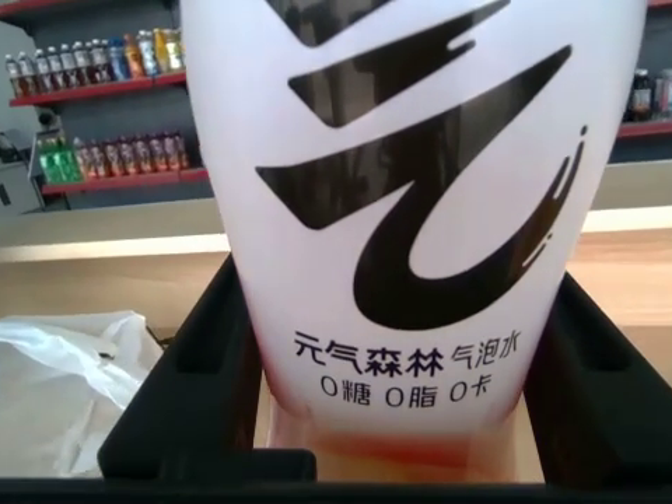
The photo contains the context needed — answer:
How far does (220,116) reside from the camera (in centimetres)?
6.2

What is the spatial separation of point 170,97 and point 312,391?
2.122 m

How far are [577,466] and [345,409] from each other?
4.0cm

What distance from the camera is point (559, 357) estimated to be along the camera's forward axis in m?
0.081

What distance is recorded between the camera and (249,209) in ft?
0.222

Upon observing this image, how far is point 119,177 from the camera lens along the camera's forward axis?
190.3 cm

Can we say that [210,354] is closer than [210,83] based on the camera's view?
No

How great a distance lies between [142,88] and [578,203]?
2.199 m

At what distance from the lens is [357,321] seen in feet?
0.231

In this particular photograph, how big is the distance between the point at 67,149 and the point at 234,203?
2117 mm

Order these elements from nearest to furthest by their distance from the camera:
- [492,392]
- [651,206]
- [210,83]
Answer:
[210,83] < [492,392] < [651,206]

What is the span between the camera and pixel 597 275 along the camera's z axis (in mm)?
450

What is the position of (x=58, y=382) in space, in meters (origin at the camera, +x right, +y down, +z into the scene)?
(-0.255, 0.121, 0.433)

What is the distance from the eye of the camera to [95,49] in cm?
180.8

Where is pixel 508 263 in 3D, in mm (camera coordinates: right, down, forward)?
(25, 2, 66)

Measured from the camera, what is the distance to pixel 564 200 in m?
0.064

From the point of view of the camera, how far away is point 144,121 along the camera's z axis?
2048 millimetres

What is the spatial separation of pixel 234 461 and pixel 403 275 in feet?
0.113

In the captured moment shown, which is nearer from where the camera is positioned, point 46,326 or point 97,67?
point 46,326

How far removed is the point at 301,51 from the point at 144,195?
2222 mm

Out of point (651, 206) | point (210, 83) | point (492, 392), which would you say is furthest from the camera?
point (651, 206)

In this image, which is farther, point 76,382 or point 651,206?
point 76,382

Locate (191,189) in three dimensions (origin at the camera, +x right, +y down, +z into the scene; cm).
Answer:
(-63.2, -27.4, 205.2)
